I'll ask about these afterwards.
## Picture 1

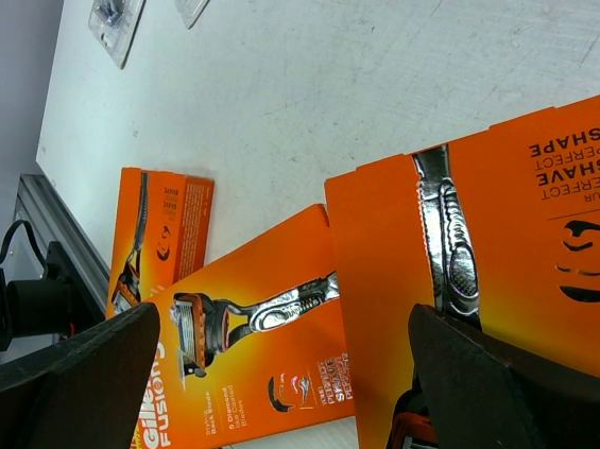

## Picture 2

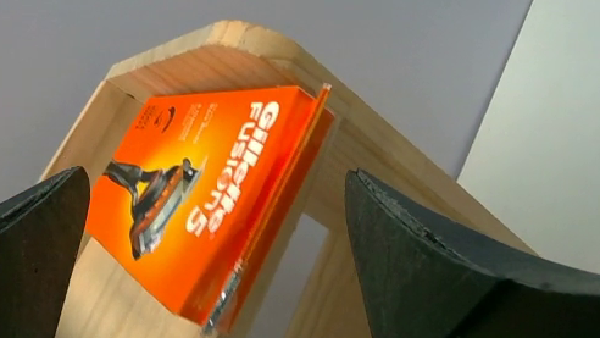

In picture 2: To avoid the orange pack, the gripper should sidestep right.
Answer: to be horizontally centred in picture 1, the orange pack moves left.
